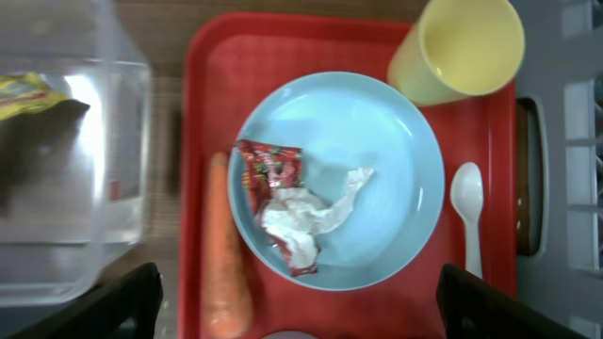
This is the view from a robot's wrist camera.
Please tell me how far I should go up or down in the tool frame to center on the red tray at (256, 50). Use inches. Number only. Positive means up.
2
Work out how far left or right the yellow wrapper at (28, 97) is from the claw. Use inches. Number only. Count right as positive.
-8
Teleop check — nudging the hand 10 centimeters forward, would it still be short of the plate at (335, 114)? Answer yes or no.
yes
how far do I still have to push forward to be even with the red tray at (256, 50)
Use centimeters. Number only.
22
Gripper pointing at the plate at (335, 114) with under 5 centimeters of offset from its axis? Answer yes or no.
yes
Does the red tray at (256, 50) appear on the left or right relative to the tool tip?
left
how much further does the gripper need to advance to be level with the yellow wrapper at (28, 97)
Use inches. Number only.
6
